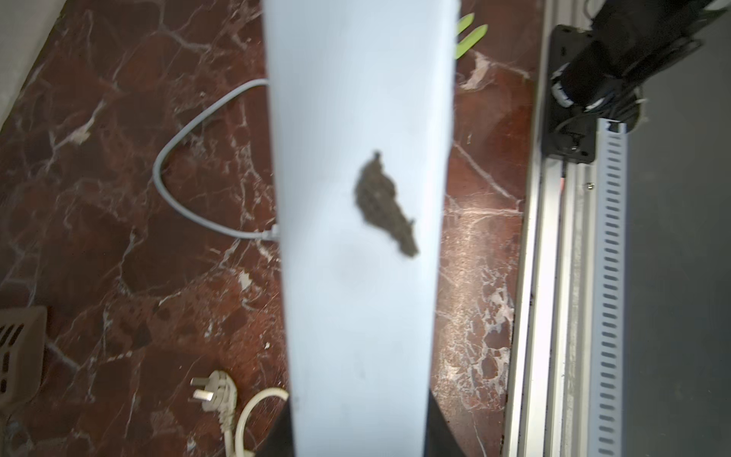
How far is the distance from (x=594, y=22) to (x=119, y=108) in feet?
1.97

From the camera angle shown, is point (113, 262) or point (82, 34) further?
point (82, 34)

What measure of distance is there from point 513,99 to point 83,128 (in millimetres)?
601

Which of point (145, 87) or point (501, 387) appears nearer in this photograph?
point (501, 387)

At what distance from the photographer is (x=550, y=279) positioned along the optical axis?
329mm

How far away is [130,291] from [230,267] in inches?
4.75

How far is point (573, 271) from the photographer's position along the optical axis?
33.1 cm

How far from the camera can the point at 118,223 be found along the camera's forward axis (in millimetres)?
324

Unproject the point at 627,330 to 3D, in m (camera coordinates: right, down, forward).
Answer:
(0.330, 0.121, 0.319)

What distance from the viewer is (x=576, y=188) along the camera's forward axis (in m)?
0.35

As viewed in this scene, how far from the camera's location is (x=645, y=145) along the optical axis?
1.202 feet

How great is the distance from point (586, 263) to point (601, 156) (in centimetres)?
14.7

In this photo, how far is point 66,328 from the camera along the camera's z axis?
0.30m

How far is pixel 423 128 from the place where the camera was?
4.6 centimetres

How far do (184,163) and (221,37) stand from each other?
0.619ft

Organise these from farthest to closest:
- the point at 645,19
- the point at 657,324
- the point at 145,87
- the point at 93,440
the point at 145,87 > the point at 657,324 > the point at 93,440 > the point at 645,19

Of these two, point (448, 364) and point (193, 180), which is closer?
point (448, 364)

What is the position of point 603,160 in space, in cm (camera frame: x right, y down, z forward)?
(33.7, -8.8, 35.9)

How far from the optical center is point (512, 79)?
38.0cm

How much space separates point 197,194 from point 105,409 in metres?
0.25

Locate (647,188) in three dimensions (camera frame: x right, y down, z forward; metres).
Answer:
(0.394, -0.050, 0.355)

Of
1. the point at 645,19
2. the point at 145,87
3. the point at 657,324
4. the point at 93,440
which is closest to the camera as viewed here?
the point at 645,19

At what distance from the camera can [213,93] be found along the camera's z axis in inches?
14.21
